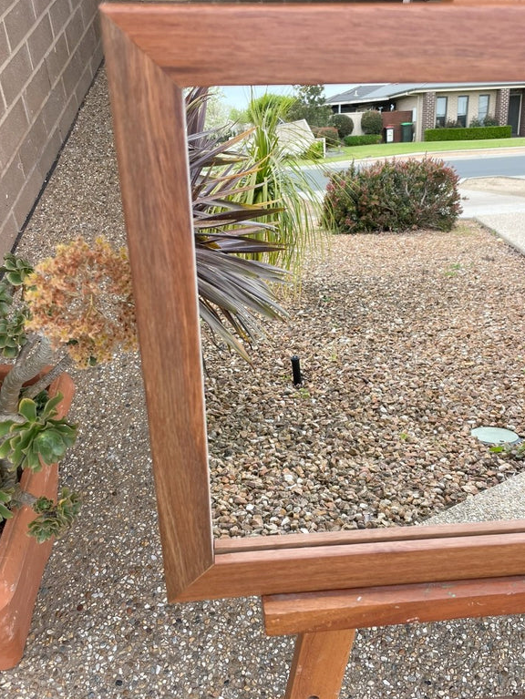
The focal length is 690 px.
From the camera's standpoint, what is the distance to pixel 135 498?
157 cm

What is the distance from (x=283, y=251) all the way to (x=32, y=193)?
166cm

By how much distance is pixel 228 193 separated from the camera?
1.16 m

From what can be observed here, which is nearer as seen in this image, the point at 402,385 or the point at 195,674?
the point at 402,385

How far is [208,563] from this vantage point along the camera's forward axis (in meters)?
0.77

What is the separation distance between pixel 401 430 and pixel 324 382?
148 mm

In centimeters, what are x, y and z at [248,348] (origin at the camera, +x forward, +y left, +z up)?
(109, 2, 0)

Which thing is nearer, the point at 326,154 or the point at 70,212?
the point at 326,154

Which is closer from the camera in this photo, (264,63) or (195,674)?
(264,63)

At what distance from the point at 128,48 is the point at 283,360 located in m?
0.62

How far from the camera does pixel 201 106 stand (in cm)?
67

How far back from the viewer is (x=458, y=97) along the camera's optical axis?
0.60 metres

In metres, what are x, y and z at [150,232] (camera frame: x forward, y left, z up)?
(0.58, 0.09, 0.10)

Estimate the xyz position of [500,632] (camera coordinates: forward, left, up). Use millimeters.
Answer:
(1330, -464, -550)

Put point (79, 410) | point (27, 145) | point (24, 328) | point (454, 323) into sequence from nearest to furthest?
1. point (454, 323)
2. point (24, 328)
3. point (79, 410)
4. point (27, 145)

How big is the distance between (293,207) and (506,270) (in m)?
0.33

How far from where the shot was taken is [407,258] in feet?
2.81

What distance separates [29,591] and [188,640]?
0.30m

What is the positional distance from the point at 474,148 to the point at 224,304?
1.49 ft

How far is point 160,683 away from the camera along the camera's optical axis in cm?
123

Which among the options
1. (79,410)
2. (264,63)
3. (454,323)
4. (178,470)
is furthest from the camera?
(79,410)

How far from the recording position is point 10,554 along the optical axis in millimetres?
1142

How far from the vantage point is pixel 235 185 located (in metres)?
1.14
